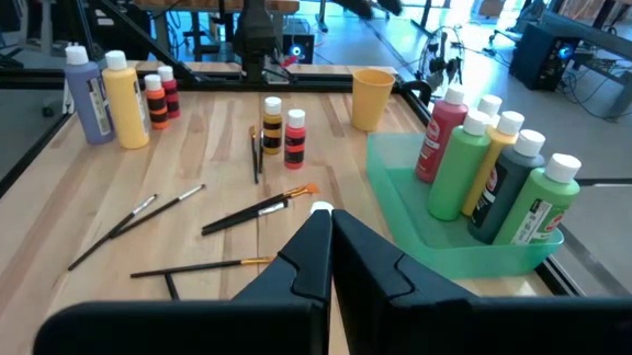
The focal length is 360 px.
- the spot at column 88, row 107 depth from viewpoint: 56.2cm
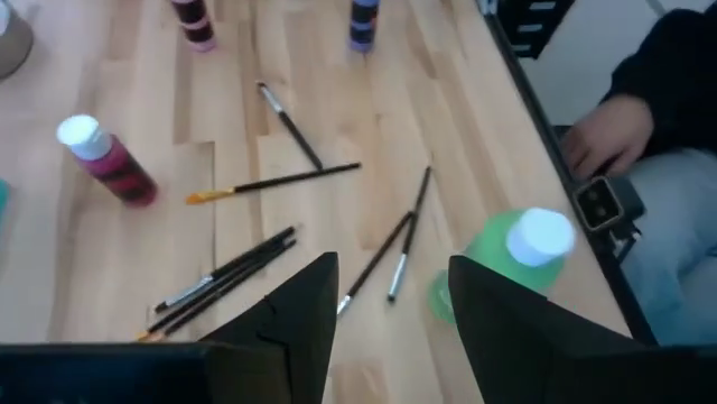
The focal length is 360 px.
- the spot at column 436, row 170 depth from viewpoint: 38.7cm
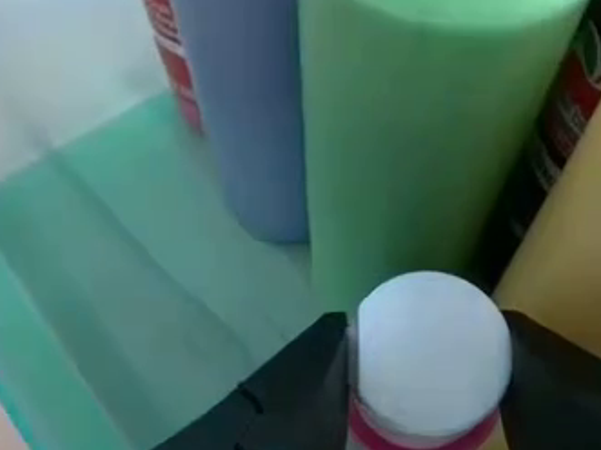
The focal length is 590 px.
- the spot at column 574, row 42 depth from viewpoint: 10.0cm
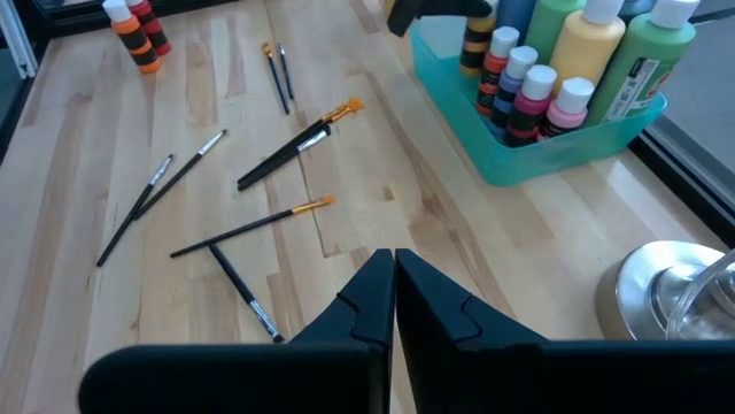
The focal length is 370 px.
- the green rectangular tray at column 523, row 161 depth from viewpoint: 36.1cm
